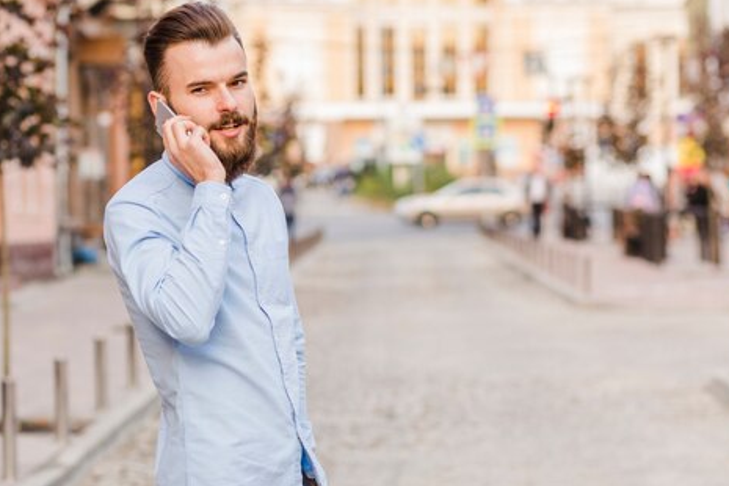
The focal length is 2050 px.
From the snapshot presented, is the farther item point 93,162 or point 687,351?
point 93,162

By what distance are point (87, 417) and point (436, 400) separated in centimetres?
292

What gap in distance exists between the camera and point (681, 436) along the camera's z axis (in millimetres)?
12250

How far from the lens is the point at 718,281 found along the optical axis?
94.0 feet

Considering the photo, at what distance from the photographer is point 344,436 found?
12.3 metres

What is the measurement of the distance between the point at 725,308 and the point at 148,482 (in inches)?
545

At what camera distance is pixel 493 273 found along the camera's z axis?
1384 inches

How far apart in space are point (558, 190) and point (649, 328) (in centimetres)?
5714

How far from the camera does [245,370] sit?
3796mm

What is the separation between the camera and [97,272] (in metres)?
34.1

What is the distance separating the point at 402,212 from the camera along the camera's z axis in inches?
2684

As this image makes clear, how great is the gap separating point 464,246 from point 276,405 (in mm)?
45648

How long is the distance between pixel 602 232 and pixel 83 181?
24689mm

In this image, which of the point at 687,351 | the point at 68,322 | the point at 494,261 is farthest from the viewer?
the point at 494,261

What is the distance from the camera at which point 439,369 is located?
55.2 ft

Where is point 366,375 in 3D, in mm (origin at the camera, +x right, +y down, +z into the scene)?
(13, 1055, 16288)

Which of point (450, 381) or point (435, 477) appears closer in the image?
point (435, 477)

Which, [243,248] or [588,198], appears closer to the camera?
[243,248]

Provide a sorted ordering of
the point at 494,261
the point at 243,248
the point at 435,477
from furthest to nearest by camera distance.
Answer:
1. the point at 494,261
2. the point at 435,477
3. the point at 243,248

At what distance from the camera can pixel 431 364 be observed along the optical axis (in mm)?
17249

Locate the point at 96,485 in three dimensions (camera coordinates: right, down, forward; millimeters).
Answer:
(-1368, 1236, 10416)

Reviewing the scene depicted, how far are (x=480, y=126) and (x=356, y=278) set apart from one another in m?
16.7

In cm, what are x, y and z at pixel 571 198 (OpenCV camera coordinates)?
(509, -110, 5040)
